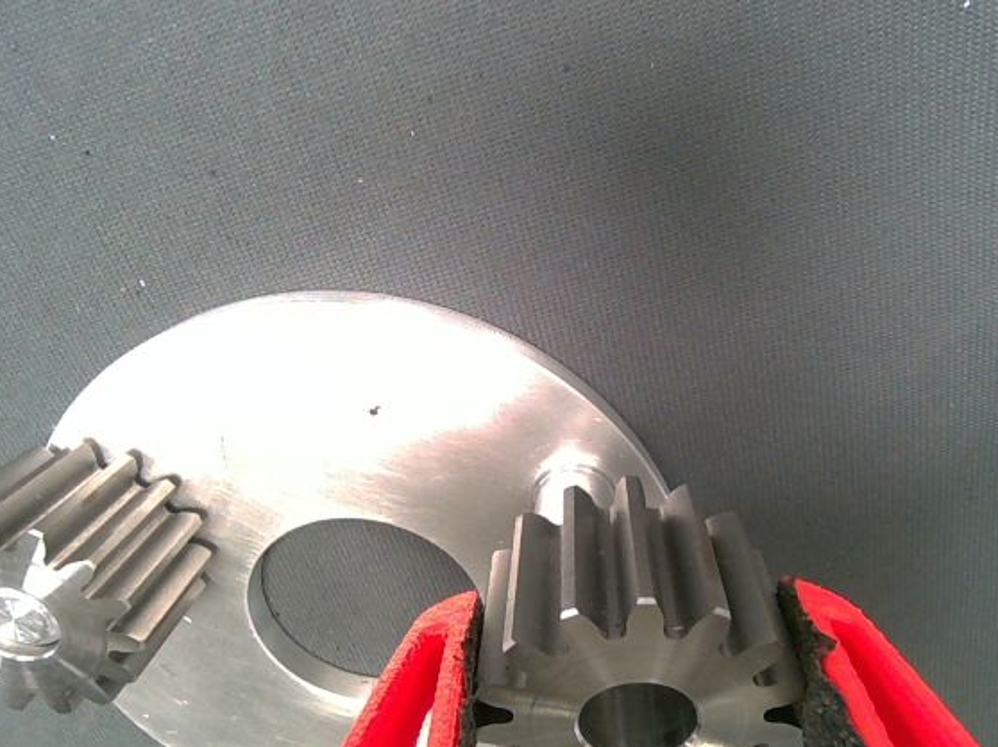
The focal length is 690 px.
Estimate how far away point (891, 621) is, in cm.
15.4
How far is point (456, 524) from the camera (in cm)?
13.5
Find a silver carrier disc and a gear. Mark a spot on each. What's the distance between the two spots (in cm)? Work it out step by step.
Silver carrier disc: pixel (303, 410), depth ≈ 12.5 cm
Gear: pixel (641, 678), depth ≈ 8.2 cm
Gap across the image ≈ 6.6 cm
Depth gap = 12.5 - 8.2 = 4.3 cm
Distance = √(gap across the image² + depth gap²) = √(6.6² + 4.3²) = 7.9 cm
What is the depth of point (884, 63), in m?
0.105
